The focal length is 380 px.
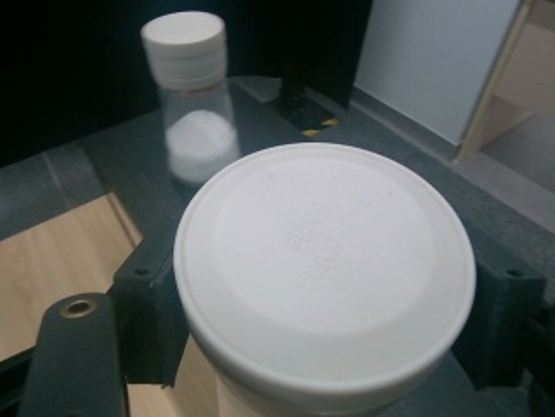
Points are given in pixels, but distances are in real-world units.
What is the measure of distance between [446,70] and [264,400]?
1.71 m

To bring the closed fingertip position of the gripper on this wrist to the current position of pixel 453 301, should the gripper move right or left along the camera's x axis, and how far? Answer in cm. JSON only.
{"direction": "right", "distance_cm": 2.7}

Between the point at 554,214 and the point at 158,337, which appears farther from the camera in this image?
the point at 554,214

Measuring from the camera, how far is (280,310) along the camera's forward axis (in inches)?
2.92

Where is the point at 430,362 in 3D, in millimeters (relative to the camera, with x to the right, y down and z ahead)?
(28, 28, 67)

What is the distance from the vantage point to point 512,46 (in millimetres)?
1310

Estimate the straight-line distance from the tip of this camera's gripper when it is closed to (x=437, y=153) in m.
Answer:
1.79

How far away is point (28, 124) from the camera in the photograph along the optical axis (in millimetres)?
975

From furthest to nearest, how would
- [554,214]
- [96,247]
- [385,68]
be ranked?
[385,68] > [554,214] > [96,247]

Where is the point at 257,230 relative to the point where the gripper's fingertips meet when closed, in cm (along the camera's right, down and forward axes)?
(-1.3, -0.4, -2.7)

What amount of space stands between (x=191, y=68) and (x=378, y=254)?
7.28 inches

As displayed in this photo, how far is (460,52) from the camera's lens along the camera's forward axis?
144.0 centimetres

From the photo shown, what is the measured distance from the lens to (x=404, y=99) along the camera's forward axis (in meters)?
1.75

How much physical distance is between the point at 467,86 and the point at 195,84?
153.3cm

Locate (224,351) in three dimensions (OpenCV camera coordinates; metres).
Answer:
(-0.010, 0.026, 0.068)

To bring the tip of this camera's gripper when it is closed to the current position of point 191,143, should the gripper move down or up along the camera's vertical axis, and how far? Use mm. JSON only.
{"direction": "up", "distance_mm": 52}

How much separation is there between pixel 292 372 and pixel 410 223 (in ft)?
0.14

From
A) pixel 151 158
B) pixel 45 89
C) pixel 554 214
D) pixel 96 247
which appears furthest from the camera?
pixel 554 214

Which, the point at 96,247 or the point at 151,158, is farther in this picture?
the point at 96,247

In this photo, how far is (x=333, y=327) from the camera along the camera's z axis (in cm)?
7.2

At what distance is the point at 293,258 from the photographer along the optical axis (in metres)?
0.08

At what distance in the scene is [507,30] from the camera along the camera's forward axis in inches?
50.30

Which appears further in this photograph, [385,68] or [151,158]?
[385,68]

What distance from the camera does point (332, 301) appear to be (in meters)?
0.08

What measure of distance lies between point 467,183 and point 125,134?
1.50m

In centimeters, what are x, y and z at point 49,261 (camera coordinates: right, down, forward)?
(-37.5, 8.7, 61.2)

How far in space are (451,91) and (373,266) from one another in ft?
5.55
